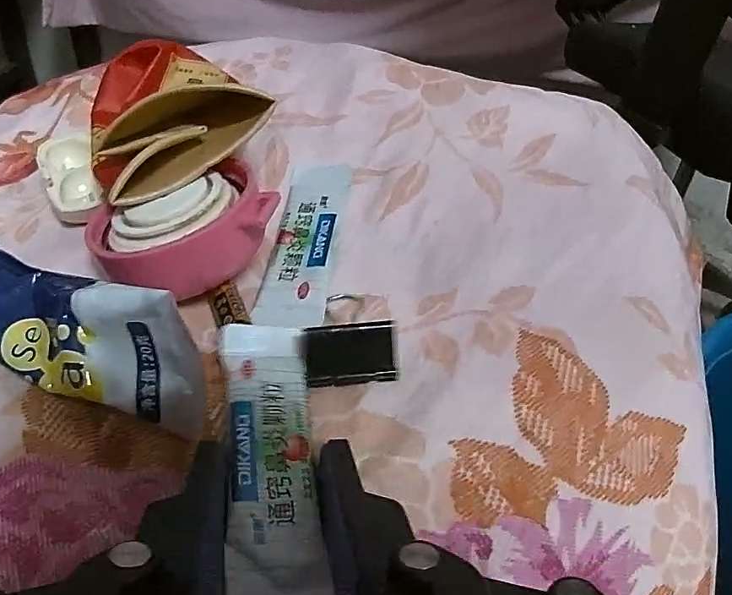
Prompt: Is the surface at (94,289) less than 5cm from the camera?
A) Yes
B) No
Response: B)

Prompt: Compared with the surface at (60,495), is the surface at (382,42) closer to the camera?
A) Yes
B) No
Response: B)

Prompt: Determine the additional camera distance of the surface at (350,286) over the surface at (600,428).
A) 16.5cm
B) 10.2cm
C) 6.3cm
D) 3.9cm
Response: D)

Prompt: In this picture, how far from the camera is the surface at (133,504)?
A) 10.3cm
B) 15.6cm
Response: A)

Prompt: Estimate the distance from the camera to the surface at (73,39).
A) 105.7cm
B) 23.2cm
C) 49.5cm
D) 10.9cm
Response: A)

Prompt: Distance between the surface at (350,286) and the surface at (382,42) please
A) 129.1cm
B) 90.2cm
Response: B)

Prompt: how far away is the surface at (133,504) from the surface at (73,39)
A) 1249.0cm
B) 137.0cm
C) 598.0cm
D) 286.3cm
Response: B)

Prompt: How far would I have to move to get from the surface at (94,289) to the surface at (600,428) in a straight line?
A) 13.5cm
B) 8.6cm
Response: A)

